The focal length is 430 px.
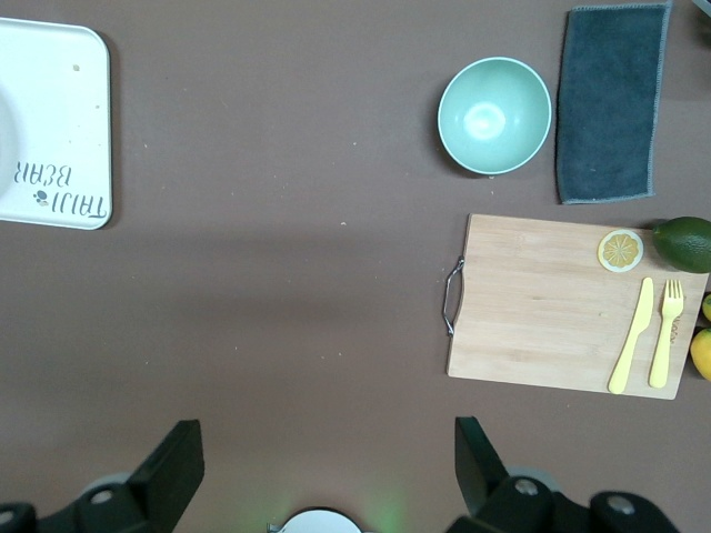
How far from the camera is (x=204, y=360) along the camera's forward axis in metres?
0.656

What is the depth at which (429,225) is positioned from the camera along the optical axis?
593mm

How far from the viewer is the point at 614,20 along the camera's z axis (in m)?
0.522

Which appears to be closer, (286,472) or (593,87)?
(593,87)

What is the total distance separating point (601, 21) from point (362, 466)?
70.2 cm

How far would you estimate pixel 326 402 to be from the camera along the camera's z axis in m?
0.659

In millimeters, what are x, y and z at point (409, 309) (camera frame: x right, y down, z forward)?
(74, 59, 620)

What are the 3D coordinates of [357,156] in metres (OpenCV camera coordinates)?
(-0.001, -0.151, 0.579)

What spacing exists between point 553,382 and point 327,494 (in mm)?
398

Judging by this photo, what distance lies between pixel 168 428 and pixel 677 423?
78.0 cm

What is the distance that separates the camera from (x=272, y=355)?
64.8 cm

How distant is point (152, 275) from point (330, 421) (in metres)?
0.347

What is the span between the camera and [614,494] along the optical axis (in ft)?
0.322

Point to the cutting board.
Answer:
(556, 305)

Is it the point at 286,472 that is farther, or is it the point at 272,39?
the point at 286,472

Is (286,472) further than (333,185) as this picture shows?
Yes

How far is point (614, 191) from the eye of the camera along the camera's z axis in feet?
1.857

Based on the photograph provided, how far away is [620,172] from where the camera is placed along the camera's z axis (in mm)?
561
